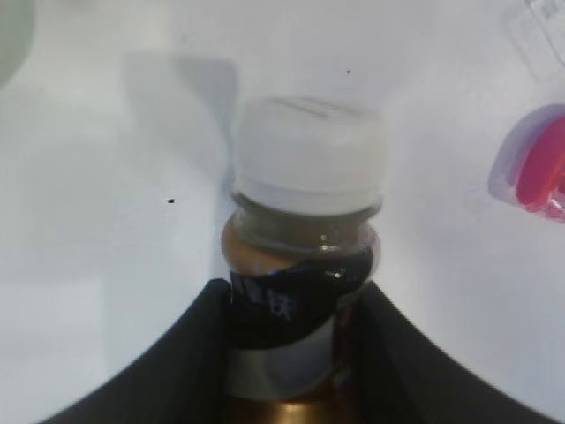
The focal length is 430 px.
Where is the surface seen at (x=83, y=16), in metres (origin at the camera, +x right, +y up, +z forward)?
(-0.065, 0.059, 0.142)

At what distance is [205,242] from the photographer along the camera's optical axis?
0.175m

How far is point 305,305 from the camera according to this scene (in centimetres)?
9.4

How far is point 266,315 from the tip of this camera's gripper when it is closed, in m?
0.027

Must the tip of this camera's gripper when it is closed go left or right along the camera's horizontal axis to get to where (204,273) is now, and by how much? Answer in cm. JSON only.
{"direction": "left", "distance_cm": 3.5}

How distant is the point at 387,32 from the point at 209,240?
0.101 m

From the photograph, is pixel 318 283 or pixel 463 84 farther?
pixel 463 84

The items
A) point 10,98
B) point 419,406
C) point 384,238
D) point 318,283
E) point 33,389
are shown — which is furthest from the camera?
point 33,389

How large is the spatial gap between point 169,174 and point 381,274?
0.095 m

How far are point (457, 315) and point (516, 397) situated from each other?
0.060 meters

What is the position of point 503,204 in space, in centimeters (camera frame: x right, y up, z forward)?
(8.6, -0.3, 17.2)

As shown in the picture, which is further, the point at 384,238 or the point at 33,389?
the point at 33,389

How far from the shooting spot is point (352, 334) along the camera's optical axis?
4.30 inches

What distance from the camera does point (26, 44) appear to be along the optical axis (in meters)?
0.145

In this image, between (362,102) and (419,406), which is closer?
(419,406)

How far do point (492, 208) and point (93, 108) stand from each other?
0.506ft

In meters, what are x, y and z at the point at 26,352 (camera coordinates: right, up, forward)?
(-0.113, -0.068, 0.192)

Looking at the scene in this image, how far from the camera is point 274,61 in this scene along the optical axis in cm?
14.9

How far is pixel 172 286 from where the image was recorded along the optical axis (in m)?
0.182

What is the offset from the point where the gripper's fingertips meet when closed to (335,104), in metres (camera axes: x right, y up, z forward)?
(0.016, 0.065, 0.035)

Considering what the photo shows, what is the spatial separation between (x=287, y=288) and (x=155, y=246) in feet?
0.316

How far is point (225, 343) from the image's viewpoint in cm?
10.6

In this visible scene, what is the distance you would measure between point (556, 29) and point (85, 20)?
6.17 inches

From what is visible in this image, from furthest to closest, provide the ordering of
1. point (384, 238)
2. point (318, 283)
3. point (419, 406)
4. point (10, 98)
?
point (384, 238) > point (10, 98) > point (318, 283) > point (419, 406)

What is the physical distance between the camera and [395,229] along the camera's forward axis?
0.573 feet

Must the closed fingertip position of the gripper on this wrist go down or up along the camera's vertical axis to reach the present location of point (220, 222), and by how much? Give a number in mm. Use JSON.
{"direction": "up", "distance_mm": 22}

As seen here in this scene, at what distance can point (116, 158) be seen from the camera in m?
0.161
